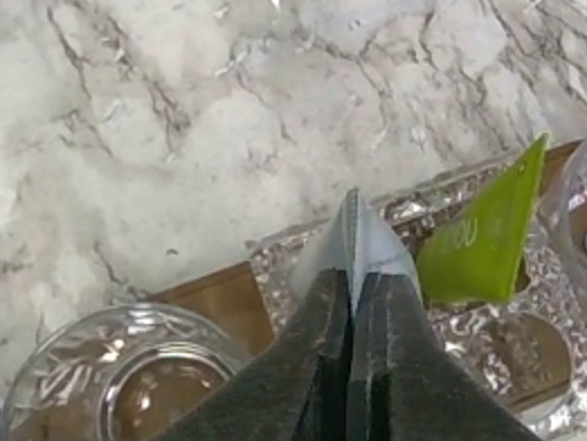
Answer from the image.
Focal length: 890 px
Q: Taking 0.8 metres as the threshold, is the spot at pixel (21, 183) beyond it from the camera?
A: nope
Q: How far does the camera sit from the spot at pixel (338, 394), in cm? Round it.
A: 10 centimetres
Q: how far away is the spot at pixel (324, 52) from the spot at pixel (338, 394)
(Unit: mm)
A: 336 millimetres
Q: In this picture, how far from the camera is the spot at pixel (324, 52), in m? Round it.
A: 0.42 metres
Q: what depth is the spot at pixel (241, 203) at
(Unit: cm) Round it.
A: 41 centimetres
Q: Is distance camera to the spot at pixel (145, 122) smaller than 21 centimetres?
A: nope
